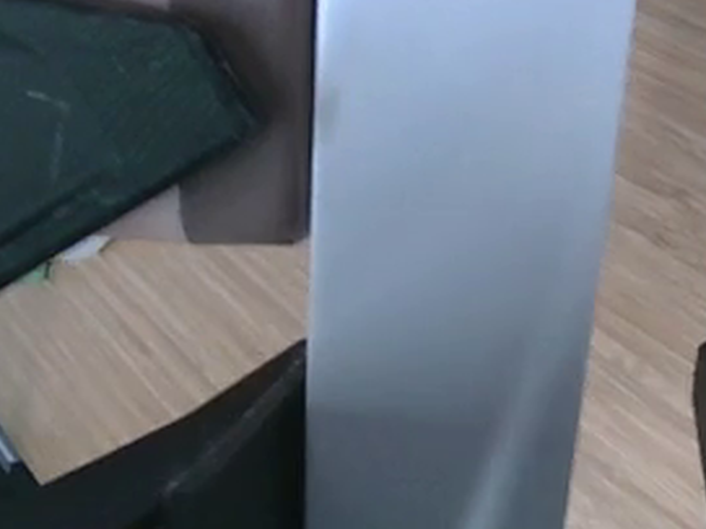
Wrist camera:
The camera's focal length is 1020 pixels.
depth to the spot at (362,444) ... 121mm
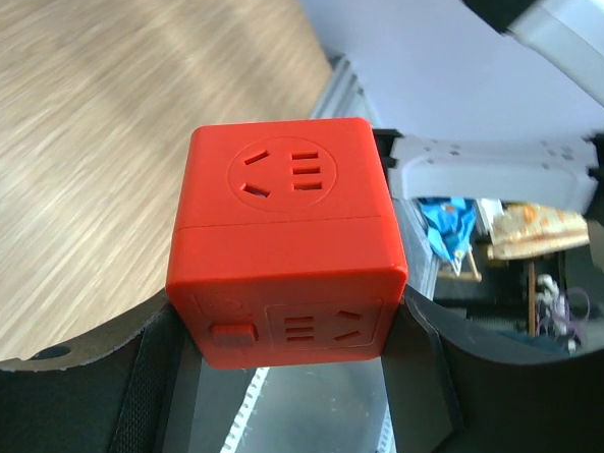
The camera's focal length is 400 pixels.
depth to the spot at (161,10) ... 397mm
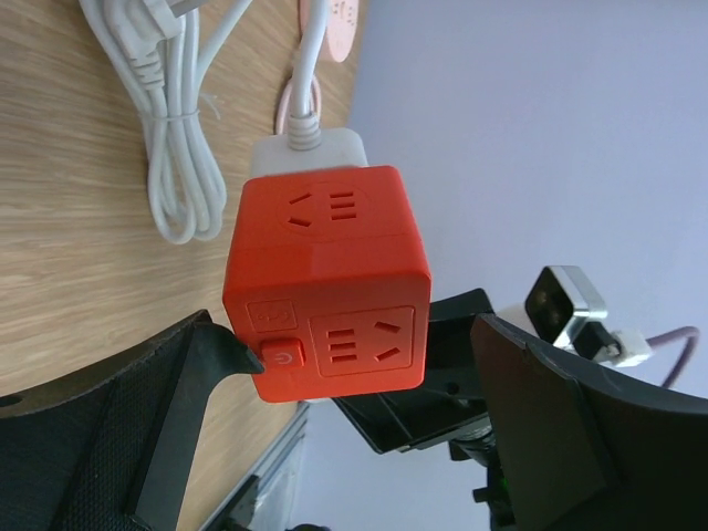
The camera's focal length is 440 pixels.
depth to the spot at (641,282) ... 608mm
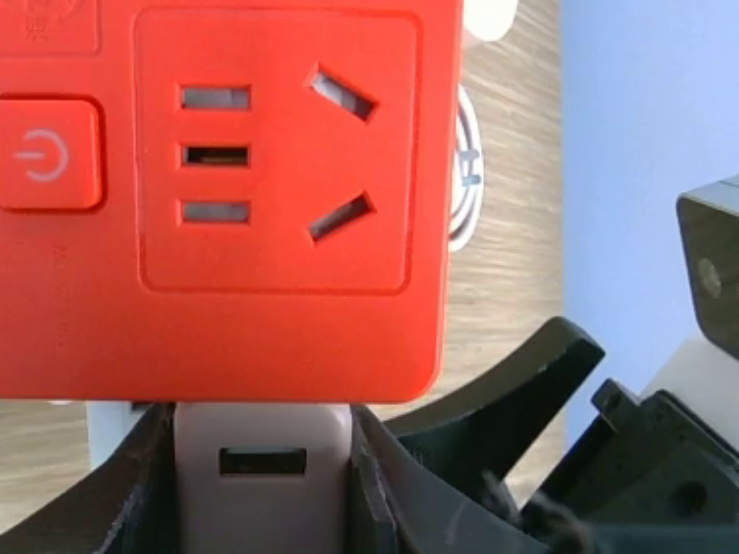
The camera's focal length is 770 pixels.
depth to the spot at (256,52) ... 83mm
